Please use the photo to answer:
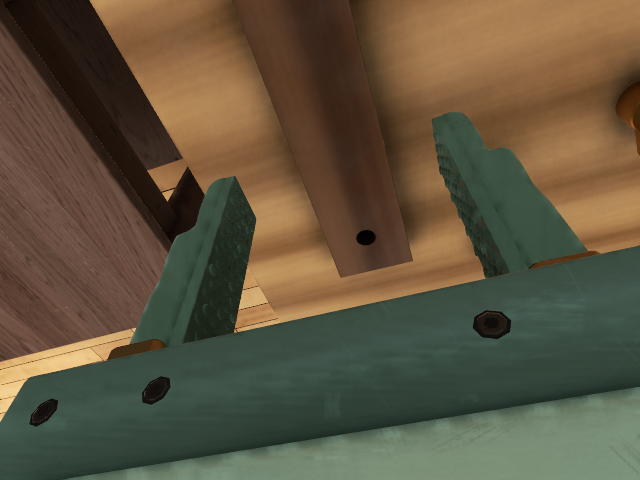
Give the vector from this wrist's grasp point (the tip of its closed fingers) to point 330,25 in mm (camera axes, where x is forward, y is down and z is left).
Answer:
(10, -55, 2)

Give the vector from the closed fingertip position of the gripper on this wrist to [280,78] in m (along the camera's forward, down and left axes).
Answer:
(0.021, -0.040, 0.021)

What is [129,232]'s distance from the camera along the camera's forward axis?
0.488 m

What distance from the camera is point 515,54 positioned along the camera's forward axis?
0.182m

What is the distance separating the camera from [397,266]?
25.4cm

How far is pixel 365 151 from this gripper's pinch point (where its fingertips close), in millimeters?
46

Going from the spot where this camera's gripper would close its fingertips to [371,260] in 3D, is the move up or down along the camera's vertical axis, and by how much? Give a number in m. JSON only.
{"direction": "down", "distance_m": 0.034}

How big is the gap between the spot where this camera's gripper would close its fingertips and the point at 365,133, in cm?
4.4

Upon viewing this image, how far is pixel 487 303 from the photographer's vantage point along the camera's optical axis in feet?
0.199

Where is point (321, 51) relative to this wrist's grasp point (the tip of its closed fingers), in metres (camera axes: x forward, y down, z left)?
(0.015, -0.048, 0.005)

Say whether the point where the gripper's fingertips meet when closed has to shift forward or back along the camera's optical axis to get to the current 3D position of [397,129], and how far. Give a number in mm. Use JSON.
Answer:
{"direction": "forward", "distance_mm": 51}

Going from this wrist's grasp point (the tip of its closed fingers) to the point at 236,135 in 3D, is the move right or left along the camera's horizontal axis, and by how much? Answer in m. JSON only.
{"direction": "left", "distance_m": 0.045}

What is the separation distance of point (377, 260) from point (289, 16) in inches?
4.87

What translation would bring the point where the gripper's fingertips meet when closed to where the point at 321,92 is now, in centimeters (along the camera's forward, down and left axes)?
(2.5, -3.6, 0.5)

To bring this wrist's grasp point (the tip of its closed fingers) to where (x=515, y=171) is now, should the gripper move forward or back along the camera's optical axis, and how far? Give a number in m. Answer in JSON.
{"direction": "back", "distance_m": 0.048}

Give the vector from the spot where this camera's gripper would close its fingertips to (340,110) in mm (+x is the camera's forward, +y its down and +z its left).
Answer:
(29, -30, -3)

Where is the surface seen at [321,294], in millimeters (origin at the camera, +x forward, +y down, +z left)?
(268, 33, -1)

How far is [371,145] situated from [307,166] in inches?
1.17

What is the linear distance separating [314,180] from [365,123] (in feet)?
0.115

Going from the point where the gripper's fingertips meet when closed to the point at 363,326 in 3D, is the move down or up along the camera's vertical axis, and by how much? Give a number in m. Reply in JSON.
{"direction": "down", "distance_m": 0.036}
